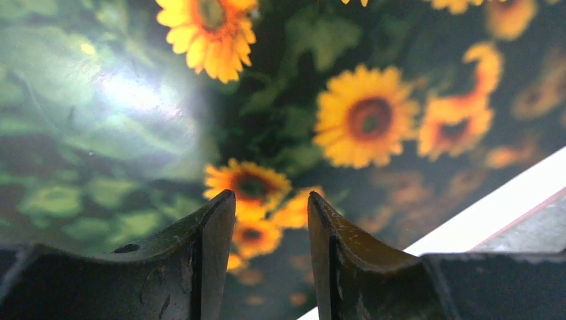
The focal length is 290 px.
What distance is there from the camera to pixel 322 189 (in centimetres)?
17.0

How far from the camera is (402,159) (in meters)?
0.165

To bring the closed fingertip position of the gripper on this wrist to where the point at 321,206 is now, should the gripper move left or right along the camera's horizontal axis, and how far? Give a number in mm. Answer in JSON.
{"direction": "right", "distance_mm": 22}

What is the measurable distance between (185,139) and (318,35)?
8.1 cm

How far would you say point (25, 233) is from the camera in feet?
0.535

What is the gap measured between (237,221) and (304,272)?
0.219 ft

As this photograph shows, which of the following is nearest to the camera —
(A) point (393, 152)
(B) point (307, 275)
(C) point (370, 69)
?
(C) point (370, 69)

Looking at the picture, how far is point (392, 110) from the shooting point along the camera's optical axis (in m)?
0.149

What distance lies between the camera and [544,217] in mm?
208

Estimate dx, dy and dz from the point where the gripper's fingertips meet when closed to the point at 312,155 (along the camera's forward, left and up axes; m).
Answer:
(0.008, -0.022, 0.021)

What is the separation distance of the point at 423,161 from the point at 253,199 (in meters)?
0.102

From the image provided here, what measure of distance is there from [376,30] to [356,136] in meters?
0.053

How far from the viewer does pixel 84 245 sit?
17.2 centimetres

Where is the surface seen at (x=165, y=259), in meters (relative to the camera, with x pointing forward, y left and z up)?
(0.064, 0.026, -0.022)

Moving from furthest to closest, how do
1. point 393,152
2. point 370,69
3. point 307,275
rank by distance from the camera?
point 307,275 → point 393,152 → point 370,69

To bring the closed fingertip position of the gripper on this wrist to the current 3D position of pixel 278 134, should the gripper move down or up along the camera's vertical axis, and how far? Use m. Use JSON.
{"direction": "up", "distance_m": 0.032}

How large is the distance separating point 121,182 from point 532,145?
0.780 ft

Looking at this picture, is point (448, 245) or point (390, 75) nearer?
point (390, 75)

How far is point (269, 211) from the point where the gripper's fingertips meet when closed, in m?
0.027

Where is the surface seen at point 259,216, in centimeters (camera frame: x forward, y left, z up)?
(17.5, 1.4, -3.3)

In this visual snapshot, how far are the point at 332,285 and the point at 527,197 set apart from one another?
18.6 centimetres

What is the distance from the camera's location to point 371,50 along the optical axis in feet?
0.437

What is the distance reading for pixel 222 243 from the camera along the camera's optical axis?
121 millimetres

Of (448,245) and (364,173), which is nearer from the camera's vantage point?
(364,173)

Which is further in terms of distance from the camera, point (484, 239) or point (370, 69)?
point (484, 239)

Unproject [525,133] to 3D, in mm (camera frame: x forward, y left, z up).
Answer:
(165, -141, 17)

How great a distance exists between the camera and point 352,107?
14.6 cm
